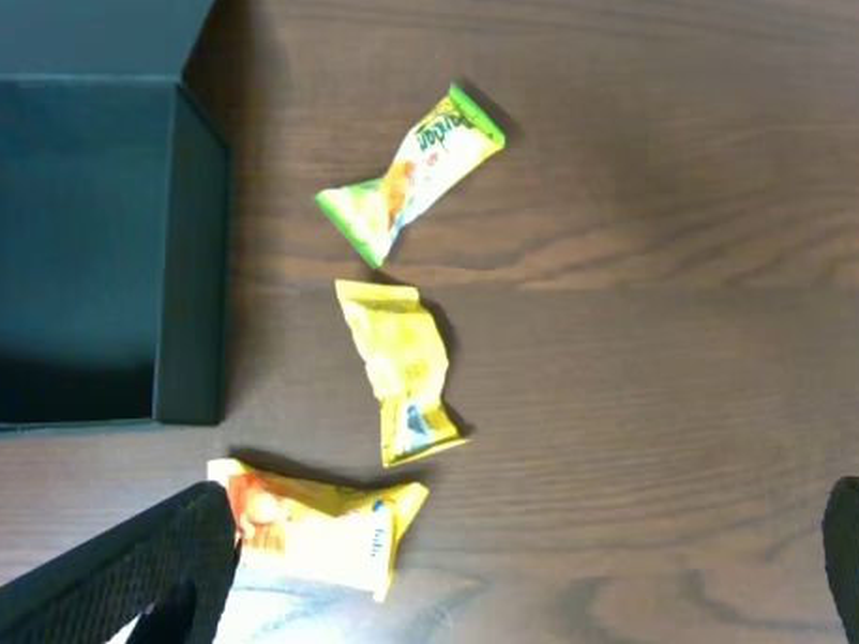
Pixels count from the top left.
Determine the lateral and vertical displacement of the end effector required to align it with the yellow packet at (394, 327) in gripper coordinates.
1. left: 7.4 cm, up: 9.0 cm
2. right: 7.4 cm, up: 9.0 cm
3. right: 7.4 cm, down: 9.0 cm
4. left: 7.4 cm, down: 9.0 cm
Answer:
4. left: 7.4 cm, down: 9.0 cm
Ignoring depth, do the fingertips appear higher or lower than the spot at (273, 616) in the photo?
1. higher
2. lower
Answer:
1. higher
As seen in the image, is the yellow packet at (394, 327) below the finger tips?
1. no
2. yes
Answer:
1. no
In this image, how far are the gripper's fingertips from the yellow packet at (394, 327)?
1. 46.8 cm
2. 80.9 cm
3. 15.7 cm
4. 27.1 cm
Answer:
4. 27.1 cm
